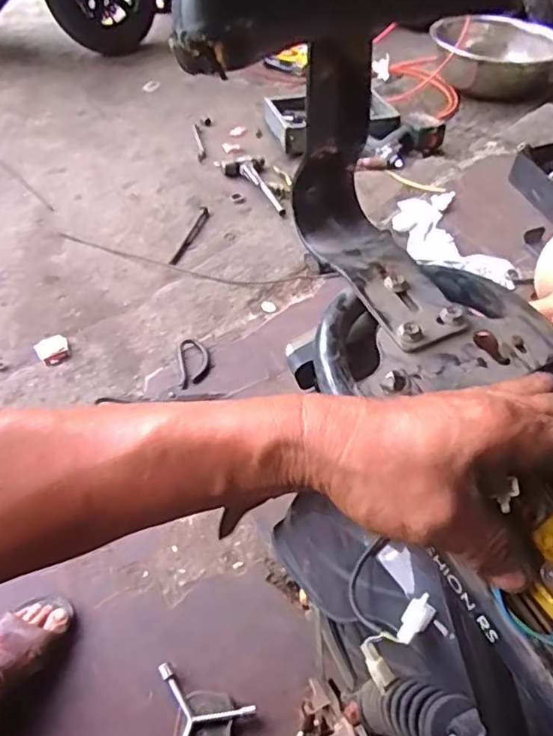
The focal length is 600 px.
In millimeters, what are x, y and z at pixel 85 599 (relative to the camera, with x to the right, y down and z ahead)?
(-253, 311, 793)

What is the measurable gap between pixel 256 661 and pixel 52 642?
0.26 meters

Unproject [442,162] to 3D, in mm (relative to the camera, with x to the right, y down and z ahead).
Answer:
(436, -528, 1576)

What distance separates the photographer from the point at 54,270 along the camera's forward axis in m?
1.33

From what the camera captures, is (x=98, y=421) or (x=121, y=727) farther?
(x=121, y=727)

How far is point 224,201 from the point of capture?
1.50m

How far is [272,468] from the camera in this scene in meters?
0.25

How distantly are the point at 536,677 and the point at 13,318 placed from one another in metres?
1.17

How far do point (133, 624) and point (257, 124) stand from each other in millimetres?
1383

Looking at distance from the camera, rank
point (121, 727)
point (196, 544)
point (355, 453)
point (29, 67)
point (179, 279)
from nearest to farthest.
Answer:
point (355, 453), point (121, 727), point (196, 544), point (179, 279), point (29, 67)

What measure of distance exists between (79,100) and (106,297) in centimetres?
93.4

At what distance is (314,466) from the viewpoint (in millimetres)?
244

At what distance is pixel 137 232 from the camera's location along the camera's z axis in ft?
4.72

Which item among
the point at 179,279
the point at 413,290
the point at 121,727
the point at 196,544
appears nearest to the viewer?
the point at 413,290

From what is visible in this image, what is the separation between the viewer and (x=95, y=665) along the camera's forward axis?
740 mm

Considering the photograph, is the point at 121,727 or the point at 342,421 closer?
the point at 342,421

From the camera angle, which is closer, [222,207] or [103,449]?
[103,449]

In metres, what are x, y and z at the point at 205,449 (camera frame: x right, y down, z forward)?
(-0.029, 0.035, 0.247)

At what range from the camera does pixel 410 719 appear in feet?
1.20

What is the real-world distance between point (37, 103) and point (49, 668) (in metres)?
1.65

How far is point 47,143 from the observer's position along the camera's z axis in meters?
1.73

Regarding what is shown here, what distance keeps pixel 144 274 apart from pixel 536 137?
1120 millimetres

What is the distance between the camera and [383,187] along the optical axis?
1.53 meters
